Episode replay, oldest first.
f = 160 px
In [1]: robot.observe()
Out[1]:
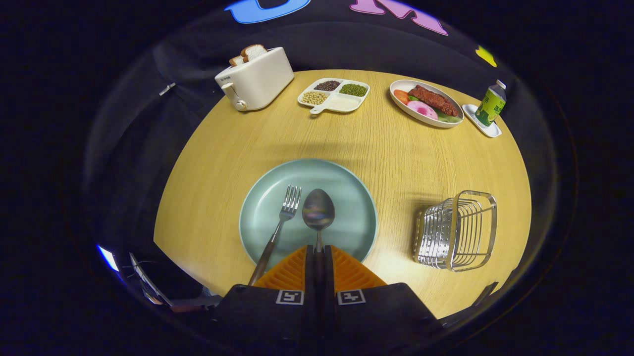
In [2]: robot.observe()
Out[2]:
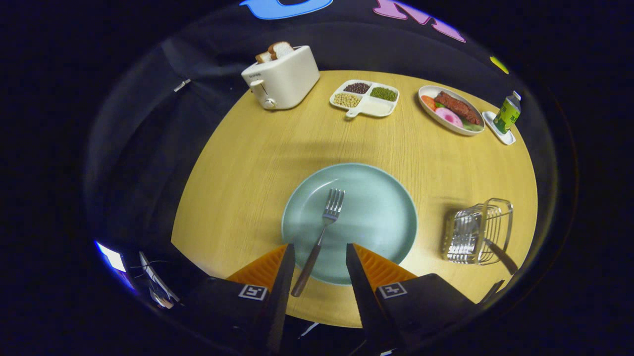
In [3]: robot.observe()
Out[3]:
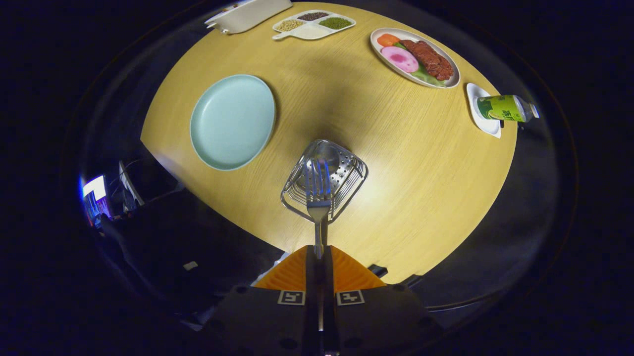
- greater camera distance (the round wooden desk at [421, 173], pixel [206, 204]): pixel [206, 204]
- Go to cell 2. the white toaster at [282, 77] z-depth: 289 millimeters
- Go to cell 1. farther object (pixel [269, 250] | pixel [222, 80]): pixel [222, 80]
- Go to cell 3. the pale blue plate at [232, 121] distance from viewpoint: 264 millimeters
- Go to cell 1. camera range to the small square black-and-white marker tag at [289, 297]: 60 millimeters
